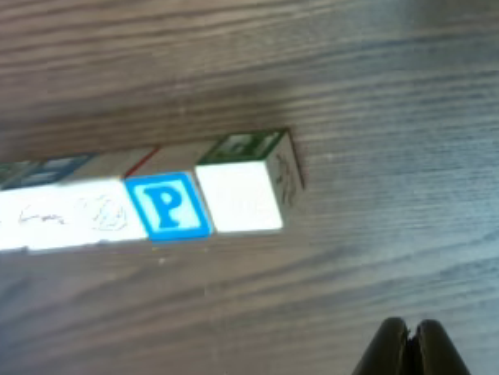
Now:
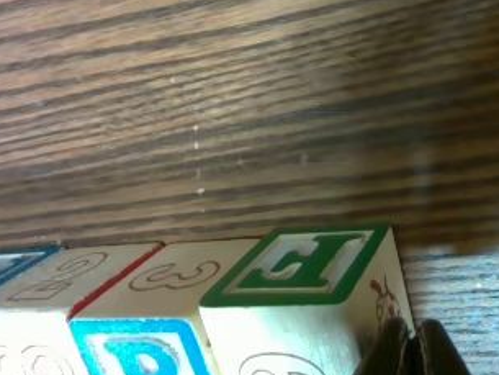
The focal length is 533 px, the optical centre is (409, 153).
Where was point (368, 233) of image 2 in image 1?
[276, 133]
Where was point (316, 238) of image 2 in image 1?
[250, 136]
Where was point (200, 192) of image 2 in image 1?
[182, 111]
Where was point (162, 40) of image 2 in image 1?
[159, 32]
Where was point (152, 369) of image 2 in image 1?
[169, 200]
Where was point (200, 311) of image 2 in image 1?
[195, 168]
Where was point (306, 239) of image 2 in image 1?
[245, 137]
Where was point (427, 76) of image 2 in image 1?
[299, 53]
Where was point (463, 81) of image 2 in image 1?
[316, 56]
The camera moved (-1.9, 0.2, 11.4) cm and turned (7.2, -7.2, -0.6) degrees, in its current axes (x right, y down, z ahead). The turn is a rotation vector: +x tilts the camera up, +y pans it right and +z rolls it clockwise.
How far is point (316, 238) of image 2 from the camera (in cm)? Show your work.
In image 1: (250, 136)
Lens distortion: small
With the camera's turn undone = (250, 136) rotated by (-7.2, 7.2, 0.6) degrees = (320, 201)
Disparity in y = 201 − 238 = -37 px
Pixels from centre = 201 − 153 = 48 px
Depth = (focal length × move down − pixels from centre × move ahead) / disparity = (533 × 0.2 − 48 × 11.4) / (-37) = (106.6 − 547.2) / (-37) = -440.6 / (-37) = 11.9 cm
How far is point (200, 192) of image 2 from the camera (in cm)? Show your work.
In image 1: (182, 111)
Lens distortion: small
With the camera's turn undone = (182, 111) rotated by (-7.2, 7.2, 0.6) degrees = (258, 177)
Disparity in x = 258 − 200 = 58 px
Pixels from centre = 258 − 409 = -151 px
Depth = (focal length × move right − pixels from centre × move ahead) / disparity = (533 × (-1.9) − (-151) × 11.4) / 58 = (-1012.7 − (-1721.4)) / 58 = 708.7 / 58 = 12.2 cm
